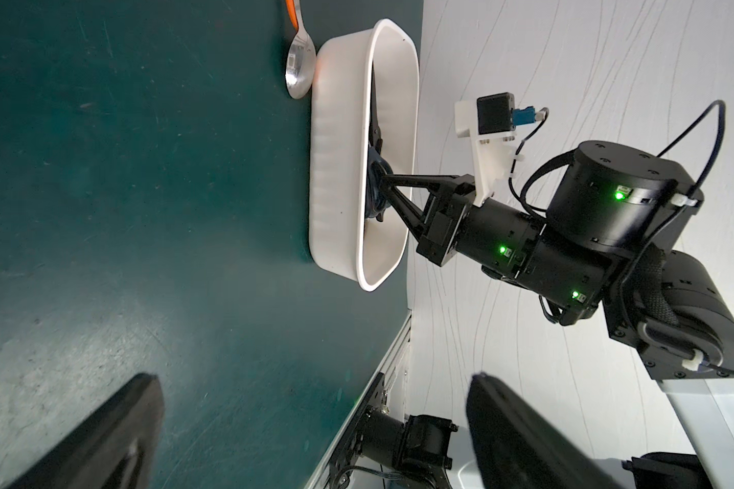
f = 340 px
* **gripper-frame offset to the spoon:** Left: 1.5 cm; up: 4.9 cm; forward: 24.5 cm
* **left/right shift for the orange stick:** Left: 2.2 cm
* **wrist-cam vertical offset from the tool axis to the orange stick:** Up: 9.8 cm
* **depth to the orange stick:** 27.2 cm
